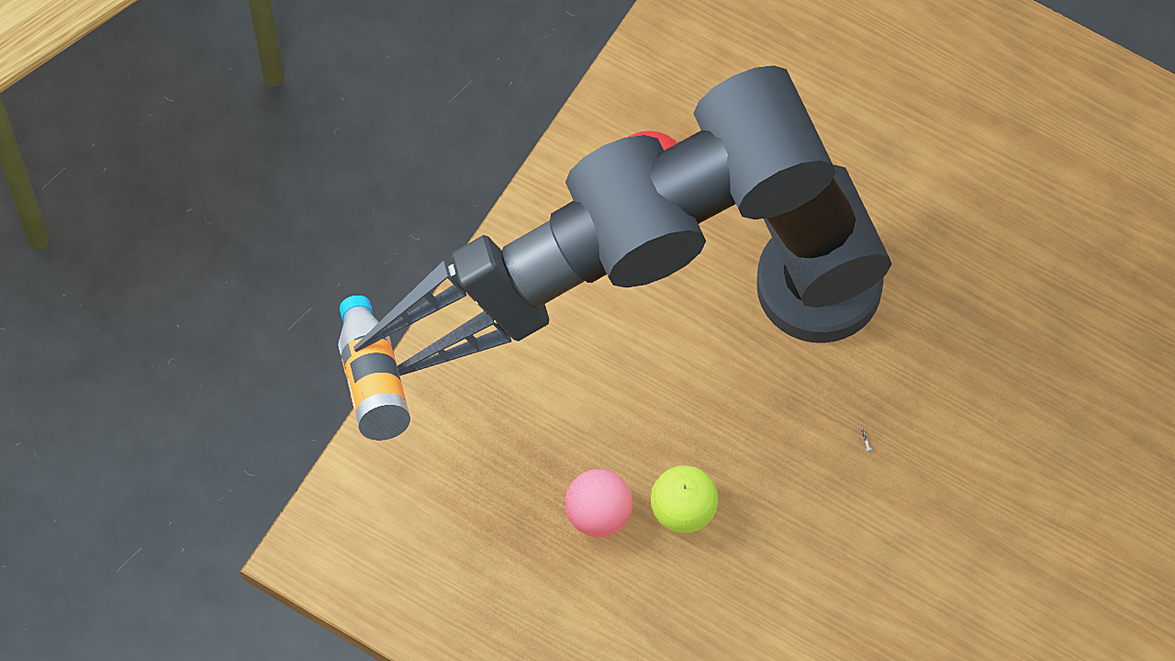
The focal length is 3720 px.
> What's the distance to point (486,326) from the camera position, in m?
3.5
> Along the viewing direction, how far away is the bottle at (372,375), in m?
3.5
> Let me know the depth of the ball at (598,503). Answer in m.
3.6
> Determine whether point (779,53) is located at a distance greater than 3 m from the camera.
Yep.
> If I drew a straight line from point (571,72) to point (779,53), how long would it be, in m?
1.0
